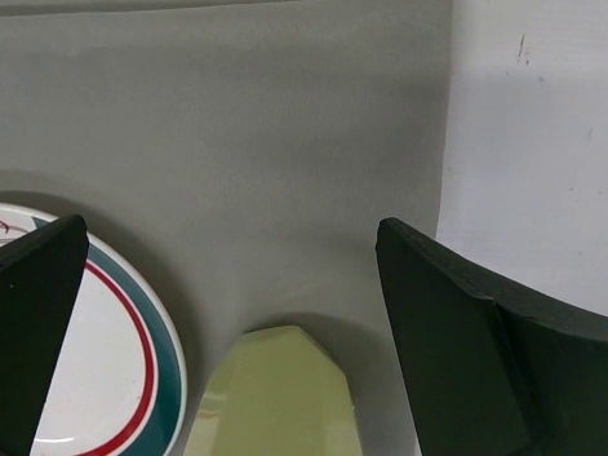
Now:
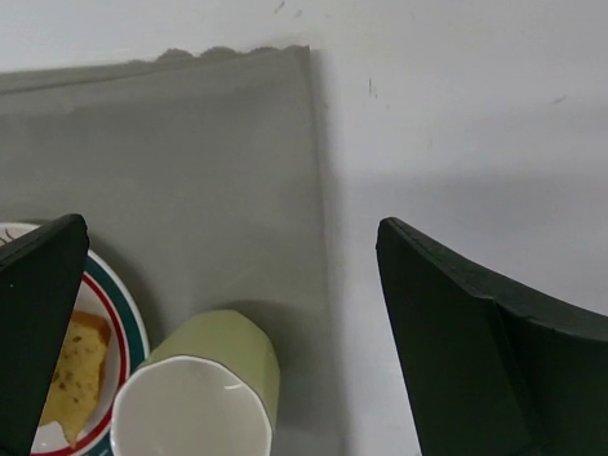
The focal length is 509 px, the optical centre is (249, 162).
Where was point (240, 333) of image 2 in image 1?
[323, 389]
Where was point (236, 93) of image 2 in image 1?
[333, 47]
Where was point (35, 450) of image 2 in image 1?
[43, 455]
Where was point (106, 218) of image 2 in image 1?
[130, 200]
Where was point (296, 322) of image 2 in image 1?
[374, 345]
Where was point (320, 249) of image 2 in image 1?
hidden
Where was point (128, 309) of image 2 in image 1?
[162, 324]
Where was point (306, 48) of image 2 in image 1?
out of view
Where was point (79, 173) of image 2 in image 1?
[92, 138]
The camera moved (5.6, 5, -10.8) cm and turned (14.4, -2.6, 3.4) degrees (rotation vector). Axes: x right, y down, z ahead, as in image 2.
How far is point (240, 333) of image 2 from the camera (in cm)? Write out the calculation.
Same point in image 1: (323, 389)
Lens distortion: small
Corrected for the turn = (323, 389) rotated by (-14.4, 2.6, -3.4) degrees = (381, 562)
Parallax in y = 562 - 333 = 229 px
Pixels from centre = 562 - 162 = 400 px
Depth = (focal length * move down - pixels from centre * move ahead) / parallax = (509 * 5 - 400 * (-10.8)) / 229 = (2545 - (-4320)) / 229 = 6865 / 229 = 30.0 cm
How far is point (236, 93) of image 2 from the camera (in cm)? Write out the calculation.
Same point in image 1: (333, 47)
Lens distortion: small
Corrected for the turn = (333, 47) rotated by (-14.4, 2.6, -3.4) degrees = (351, 171)
Parallax in x = 351 - 236 = 115 px
Pixels from centre = 351 - 249 = 102 px
Depth = (focal length * move right - pixels from centre * move ahead) / parallax = (509 * 5.6 - 102 * (-10.8)) / 115 = (2850.4 - (-1101.6)) / 115 = 3952 / 115 = 34.4 cm
